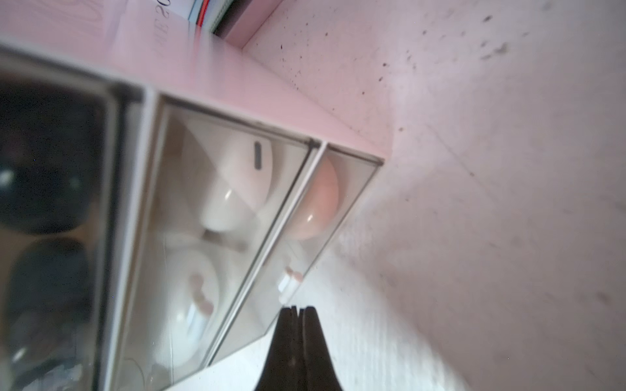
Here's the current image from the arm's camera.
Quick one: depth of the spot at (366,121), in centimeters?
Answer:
11.3
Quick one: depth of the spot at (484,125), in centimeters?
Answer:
8.1
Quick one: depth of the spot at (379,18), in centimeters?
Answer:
10.8
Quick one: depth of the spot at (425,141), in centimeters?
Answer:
9.4
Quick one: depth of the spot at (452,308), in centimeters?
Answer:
8.9
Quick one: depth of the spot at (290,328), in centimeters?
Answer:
7.9
